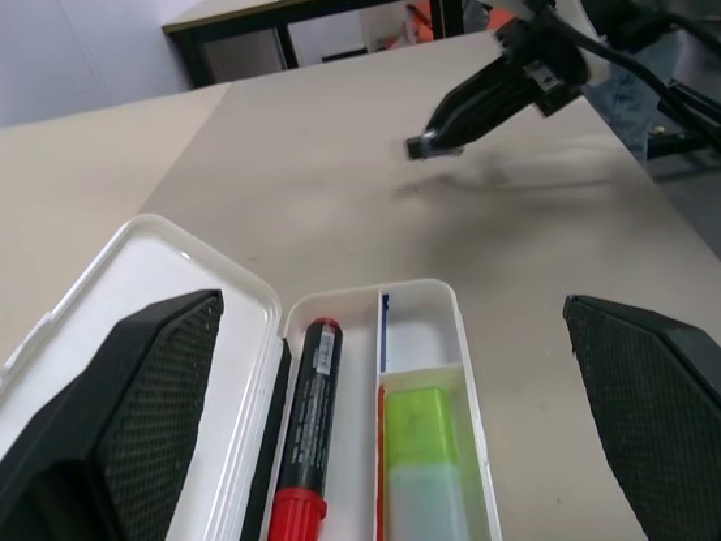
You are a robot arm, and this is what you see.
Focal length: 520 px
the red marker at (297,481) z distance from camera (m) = 0.19
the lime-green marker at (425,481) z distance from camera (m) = 0.19
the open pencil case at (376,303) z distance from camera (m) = 0.28
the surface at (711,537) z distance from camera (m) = 0.06
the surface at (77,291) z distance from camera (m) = 0.19
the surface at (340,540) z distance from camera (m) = 0.19
